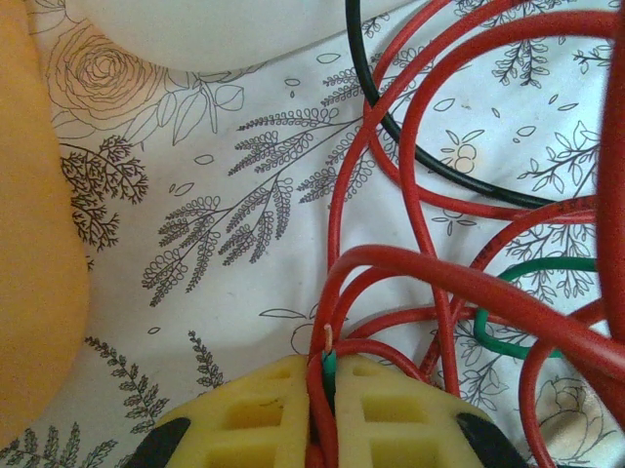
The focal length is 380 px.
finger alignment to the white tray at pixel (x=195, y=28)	Left: 0.031 m, up: 0.077 m.
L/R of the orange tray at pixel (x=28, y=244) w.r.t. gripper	Left.
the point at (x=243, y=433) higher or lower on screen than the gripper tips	Lower.
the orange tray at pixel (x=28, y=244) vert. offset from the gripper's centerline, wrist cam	Up: 0.036 m.
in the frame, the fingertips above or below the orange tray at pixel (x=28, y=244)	Below.
